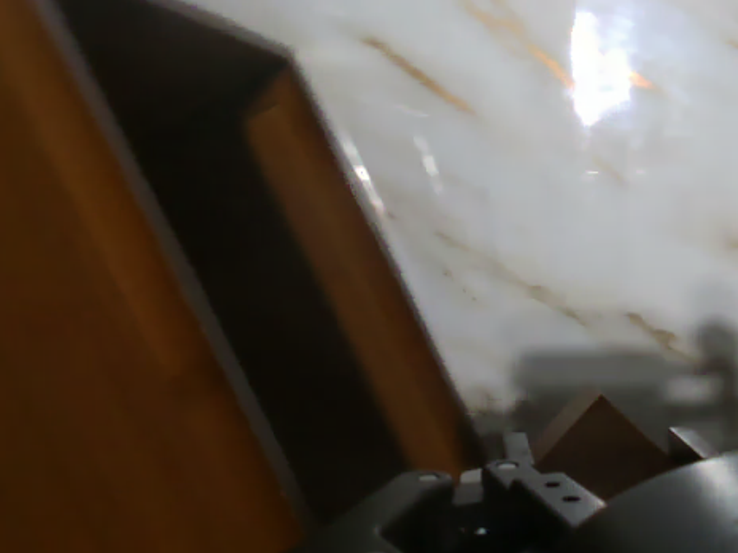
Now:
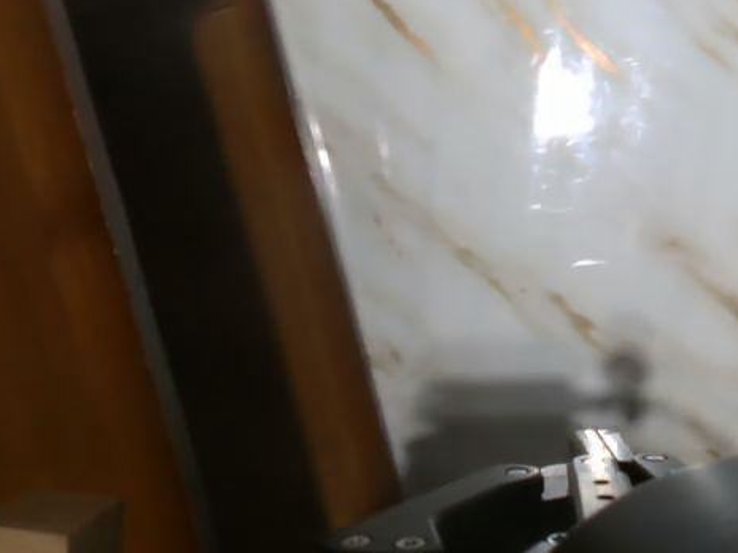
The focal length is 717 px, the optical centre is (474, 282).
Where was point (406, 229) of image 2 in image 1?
[476, 277]
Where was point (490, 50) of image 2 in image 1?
[524, 92]
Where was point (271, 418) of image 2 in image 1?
[386, 475]
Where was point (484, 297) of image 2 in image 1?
[562, 328]
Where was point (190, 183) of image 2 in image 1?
[272, 274]
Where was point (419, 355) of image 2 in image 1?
[511, 392]
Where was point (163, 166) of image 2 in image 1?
[245, 263]
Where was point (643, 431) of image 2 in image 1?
out of view
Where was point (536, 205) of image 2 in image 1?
[597, 231]
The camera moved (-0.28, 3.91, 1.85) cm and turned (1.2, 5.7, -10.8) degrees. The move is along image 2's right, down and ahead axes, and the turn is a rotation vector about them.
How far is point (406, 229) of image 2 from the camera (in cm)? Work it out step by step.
In image 1: (476, 277)
Lens distortion: small
Without the rotation = (476, 277) rotated by (-1.2, -5.7, 10.8) degrees = (404, 286)
Parallax in y = 286 − 229 = 57 px
Pixels from centre = 286 − 282 = 4 px
Depth = (focal length × move down − pixels from centre × move ahead) / parallax = (717 × 3.91 − 4 × 1.85) / 57 = (2803.47 − 7.4) / 57 = 2796.07 / 57 = 49.1 cm
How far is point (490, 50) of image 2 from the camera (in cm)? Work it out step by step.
In image 1: (524, 92)
Lens distortion: small
Without the rotation = (524, 92) rotated by (-1.2, -5.7, 10.8) degrees = (486, 115)
Parallax in y = 115 − 50 = 65 px
Pixels from centre = 115 − 282 = -167 px
Depth = (focal length × move down − pixels from centre × move ahead) / parallax = (717 × 3.91 − (-167) × 1.85) / 65 = (2803.47 − (-308.95)) / 65 = 3112.42 / 65 = 47.9 cm
